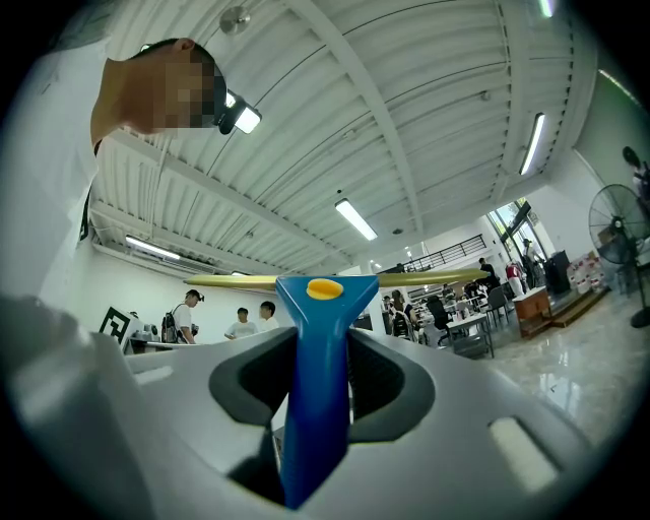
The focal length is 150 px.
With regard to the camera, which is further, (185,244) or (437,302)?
(437,302)

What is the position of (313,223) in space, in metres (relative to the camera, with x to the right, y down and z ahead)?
(-0.217, -0.577, 2.732)

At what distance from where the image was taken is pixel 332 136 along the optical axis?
1387 mm

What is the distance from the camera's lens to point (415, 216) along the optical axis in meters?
2.50

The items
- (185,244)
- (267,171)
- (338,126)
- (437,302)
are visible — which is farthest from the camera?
(437,302)

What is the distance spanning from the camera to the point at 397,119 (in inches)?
47.47

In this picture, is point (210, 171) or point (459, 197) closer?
point (210, 171)

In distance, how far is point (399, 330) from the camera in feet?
7.26

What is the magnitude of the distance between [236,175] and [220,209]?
2.471 feet

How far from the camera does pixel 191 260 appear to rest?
9.916 feet

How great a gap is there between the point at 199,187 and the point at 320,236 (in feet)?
7.29

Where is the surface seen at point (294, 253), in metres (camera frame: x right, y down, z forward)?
(-0.758, -0.058, 3.665)

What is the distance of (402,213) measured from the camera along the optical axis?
271.8 cm

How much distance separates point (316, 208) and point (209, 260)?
3.18 meters

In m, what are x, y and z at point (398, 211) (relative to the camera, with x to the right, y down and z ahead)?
(1.373, -0.825, 2.656)

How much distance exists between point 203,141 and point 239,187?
2.411ft

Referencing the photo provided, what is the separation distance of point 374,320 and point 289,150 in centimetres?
348.6

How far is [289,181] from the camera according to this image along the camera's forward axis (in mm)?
1858

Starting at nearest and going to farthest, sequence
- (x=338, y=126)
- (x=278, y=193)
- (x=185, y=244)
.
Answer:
(x=338, y=126)
(x=278, y=193)
(x=185, y=244)

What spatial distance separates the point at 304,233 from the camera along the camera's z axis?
112.15 inches

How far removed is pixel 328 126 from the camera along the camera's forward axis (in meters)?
1.29

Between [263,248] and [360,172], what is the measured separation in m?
2.52
